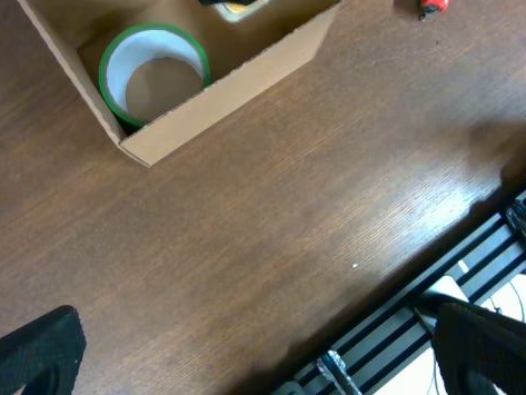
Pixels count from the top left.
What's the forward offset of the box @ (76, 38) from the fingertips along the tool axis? Around 28.3 centimeters to go.
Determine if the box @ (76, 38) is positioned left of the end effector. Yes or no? yes
